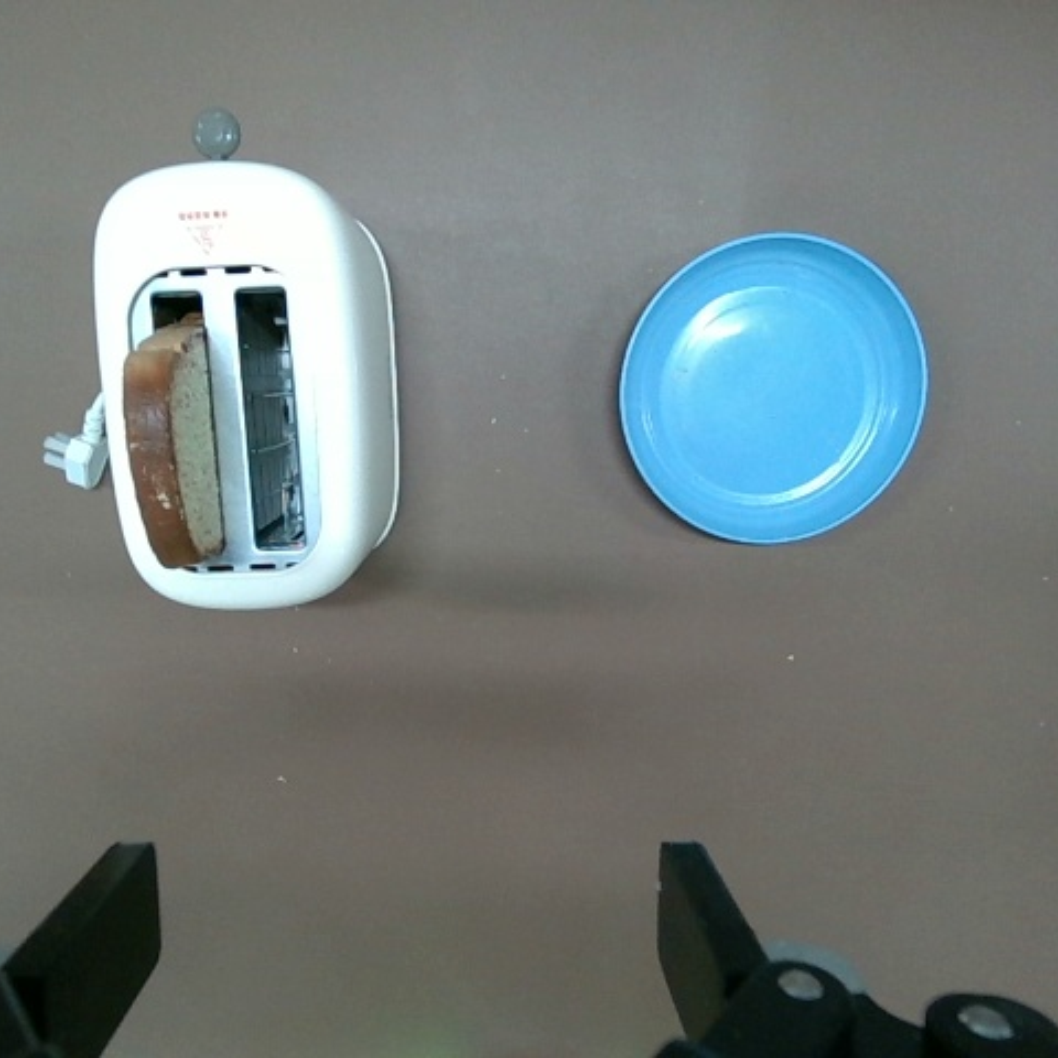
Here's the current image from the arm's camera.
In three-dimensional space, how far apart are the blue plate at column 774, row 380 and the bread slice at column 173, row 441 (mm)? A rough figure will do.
392
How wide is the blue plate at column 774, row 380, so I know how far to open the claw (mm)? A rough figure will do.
196
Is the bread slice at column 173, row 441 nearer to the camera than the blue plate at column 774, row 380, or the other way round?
bread slice
